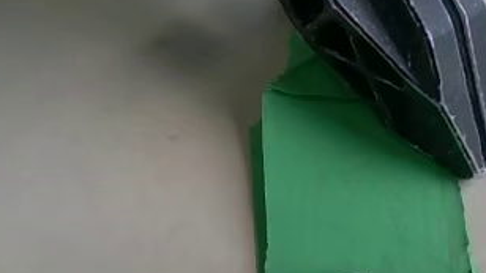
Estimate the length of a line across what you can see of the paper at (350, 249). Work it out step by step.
Real span ≈ 3.9 cm
Opposite edges: (260, 250), (471, 249)
Span in the image = √((471 - 260)² + (250 - 249)²) = 211 px
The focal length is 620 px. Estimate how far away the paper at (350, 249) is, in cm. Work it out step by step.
Distance from the camera = focal length · real span / span in the image = 620 · 3.9 / 211 = 11.5 cm
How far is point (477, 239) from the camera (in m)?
0.111
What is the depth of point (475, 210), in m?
0.113
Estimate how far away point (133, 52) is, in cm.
13.6
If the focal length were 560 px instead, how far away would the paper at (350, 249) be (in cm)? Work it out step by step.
Distance from the camera = focal length · real span / span in the image = 560 · 3.9 / 211 = 10.4 cm
